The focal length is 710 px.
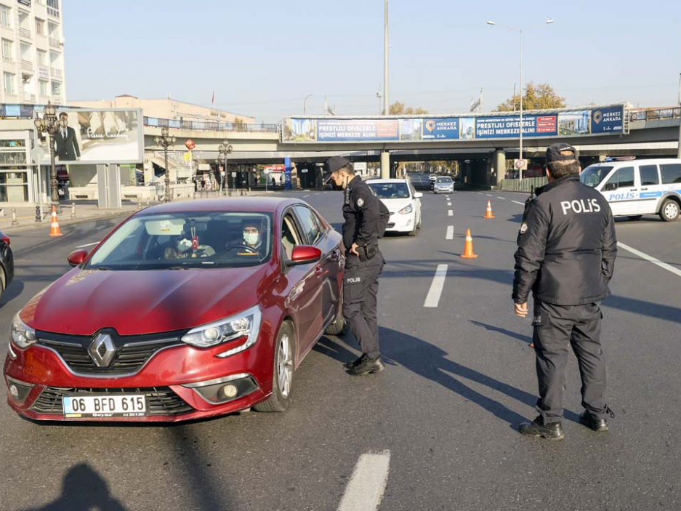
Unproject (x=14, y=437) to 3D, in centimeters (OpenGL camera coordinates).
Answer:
(-217, -121, -473)

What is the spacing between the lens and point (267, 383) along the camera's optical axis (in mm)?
4771

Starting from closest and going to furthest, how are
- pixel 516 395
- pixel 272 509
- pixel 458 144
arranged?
1. pixel 272 509
2. pixel 516 395
3. pixel 458 144

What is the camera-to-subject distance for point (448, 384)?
5833 millimetres

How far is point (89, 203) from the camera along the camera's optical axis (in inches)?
1814

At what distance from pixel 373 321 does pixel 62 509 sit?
3.11 metres

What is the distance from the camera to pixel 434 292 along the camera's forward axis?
411 inches

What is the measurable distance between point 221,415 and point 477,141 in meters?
64.6

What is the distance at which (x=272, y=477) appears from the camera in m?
4.04

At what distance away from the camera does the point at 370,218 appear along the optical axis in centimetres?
593

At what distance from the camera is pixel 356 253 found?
19.5ft

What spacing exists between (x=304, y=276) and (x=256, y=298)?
1023 millimetres

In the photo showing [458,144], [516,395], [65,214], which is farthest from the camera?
[458,144]

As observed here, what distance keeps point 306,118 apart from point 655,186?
45.5 meters

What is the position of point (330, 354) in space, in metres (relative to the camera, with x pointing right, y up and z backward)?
(-0.10, -0.95, -6.84)

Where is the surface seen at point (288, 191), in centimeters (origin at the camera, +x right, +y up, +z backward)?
(-509, 621, -6928)

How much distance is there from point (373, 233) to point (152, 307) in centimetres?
208

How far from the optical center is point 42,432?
15.8 ft

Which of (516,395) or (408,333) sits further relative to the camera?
(408,333)

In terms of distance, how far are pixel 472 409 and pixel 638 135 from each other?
58702mm

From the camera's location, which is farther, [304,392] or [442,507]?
[304,392]

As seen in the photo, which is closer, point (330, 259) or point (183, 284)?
point (183, 284)

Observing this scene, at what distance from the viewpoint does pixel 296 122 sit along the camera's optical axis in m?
63.8
